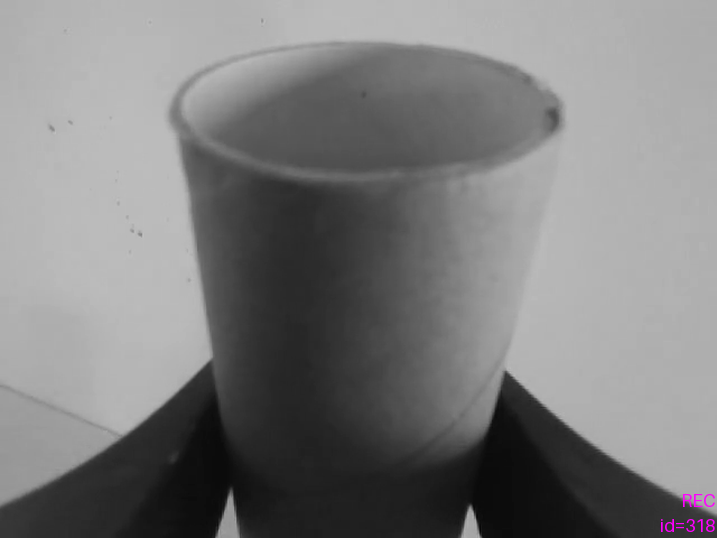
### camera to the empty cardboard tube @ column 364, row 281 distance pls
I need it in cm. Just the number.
7

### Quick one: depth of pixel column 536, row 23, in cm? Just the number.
39

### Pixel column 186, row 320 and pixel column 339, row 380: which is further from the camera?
pixel column 186, row 320

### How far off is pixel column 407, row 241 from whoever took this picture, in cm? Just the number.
6

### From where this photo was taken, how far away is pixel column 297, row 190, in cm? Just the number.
6

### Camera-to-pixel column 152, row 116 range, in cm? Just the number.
54

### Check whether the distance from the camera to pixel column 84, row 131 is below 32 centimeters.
no

